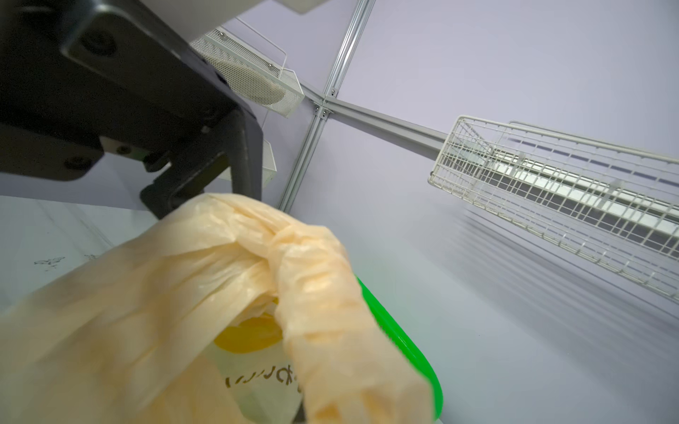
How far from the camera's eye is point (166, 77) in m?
0.09

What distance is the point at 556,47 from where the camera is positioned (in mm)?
362

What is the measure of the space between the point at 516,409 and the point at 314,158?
0.66m

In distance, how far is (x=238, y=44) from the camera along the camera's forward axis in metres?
0.53

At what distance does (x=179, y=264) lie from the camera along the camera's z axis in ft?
0.24

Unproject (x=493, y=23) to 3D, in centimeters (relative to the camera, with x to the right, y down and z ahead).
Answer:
(28.9, -31.0, 43.3)

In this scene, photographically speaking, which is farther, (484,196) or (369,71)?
(369,71)

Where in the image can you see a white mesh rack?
(253, 73)

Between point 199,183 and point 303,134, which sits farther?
point 303,134

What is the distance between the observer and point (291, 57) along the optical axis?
0.62m

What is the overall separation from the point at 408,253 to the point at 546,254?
8.38 inches

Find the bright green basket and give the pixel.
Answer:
(406, 350)

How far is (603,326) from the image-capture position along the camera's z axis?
0.30 m

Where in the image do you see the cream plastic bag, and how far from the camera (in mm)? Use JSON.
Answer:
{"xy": [128, 312], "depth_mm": 66}

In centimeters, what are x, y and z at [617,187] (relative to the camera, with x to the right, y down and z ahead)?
(33.5, -1.9, 28.1)

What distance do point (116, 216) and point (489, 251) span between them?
2.278ft

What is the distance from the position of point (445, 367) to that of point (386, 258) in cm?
20.4

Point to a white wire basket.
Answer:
(551, 191)

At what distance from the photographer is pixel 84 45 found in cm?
6.6

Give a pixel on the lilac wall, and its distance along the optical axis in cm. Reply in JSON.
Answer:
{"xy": [459, 55], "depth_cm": 46.7}

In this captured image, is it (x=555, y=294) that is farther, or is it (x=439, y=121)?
(x=439, y=121)

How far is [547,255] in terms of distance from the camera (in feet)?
1.12
